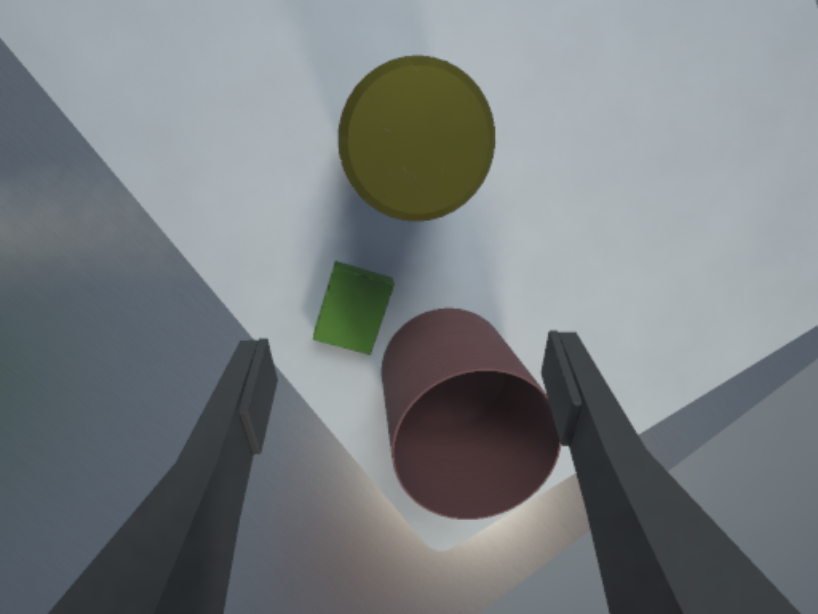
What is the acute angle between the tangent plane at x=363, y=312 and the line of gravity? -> 90 deg
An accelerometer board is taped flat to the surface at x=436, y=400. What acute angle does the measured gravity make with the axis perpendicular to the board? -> 0 deg
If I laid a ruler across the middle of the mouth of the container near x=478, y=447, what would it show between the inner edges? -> 9.2cm
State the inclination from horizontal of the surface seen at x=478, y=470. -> 89 deg
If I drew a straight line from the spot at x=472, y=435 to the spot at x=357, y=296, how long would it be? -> 13.0cm
